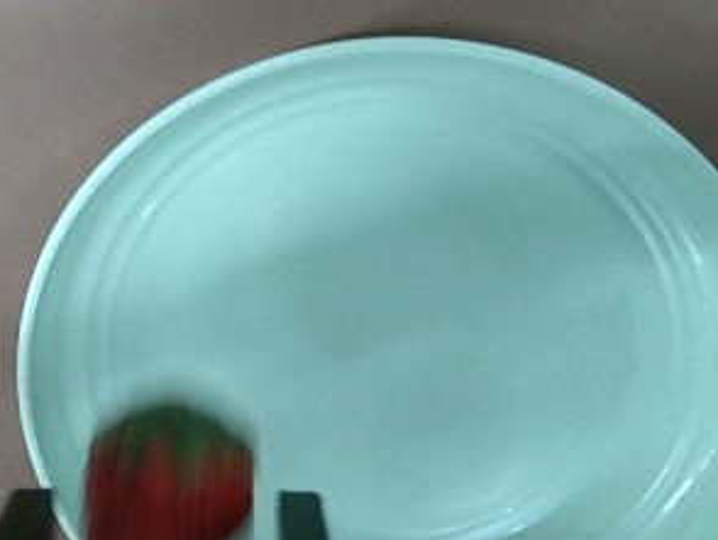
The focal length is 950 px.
> How far apart, point to point, are the blurred strawberry near (164, 492) and point (42, 519), in centimetres?
7.9
> Please report the distance between the lens and the blurred strawberry near (164, 492). (in centimetres)
23.2
> Which sits closer to the camera, point (42, 519) or point (84, 348), in this frame?
point (42, 519)
> what is distance of point (694, 6) to the camera
(in centimetres)
24.0
> Along the viewing direction, how far away is point (494, 441), in centimetres?
28.1
> Estimate depth: point (518, 265). (in centimetres)
26.0
